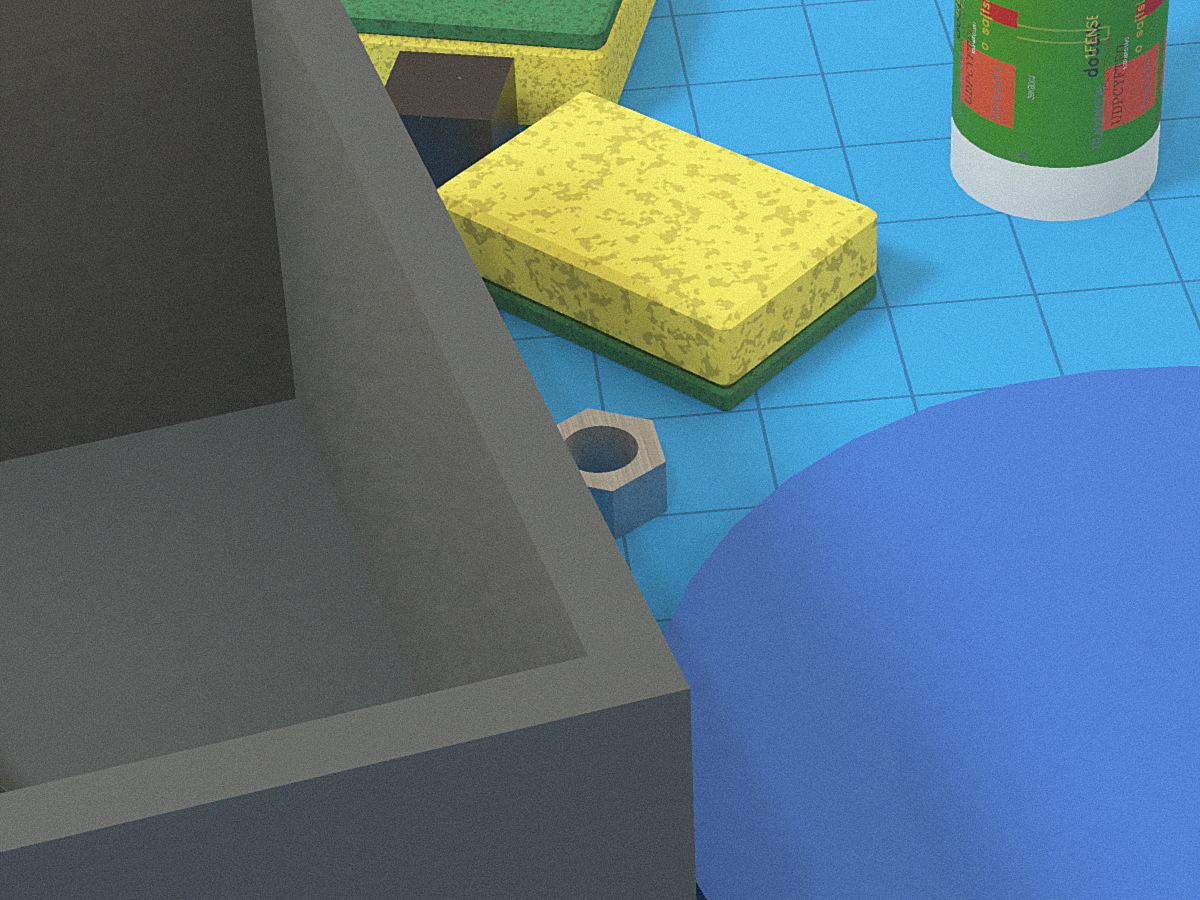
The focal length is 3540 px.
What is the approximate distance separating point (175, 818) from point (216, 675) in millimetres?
201

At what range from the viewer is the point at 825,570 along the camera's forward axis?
71.9cm

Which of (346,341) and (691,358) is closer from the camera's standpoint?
(346,341)

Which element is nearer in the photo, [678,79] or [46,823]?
[46,823]

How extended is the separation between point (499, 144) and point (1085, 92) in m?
0.139

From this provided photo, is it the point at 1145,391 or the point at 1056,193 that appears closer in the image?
the point at 1145,391

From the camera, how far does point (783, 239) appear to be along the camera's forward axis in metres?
0.791

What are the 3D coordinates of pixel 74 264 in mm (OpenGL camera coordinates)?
(-111, 39, -749)

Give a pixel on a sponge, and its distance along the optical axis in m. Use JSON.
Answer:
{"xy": [662, 248], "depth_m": 0.790}

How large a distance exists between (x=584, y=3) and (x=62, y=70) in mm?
182

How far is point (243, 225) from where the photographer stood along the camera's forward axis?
2.481 ft

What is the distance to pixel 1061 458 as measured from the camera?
0.746 meters

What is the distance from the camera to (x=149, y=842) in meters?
0.515

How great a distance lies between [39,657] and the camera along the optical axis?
721mm

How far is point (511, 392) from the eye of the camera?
590mm

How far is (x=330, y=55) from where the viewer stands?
678 millimetres

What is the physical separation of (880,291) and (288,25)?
0.186 m

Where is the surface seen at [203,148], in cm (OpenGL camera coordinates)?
(-8.3, 6.3, -74.2)
